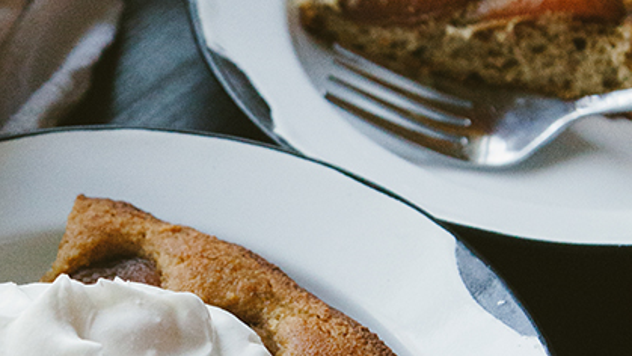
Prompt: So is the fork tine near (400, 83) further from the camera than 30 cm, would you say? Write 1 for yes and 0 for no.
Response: 1

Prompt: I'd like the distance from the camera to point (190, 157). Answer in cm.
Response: Close to 53.1 cm.

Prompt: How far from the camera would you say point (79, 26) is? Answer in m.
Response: Point (79, 26) sits about 0.602 m away.

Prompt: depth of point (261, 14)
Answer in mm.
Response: 586 mm or so.

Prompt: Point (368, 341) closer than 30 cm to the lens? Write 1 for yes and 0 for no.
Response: 0

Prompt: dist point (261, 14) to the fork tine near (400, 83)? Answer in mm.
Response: Roughly 50 mm.

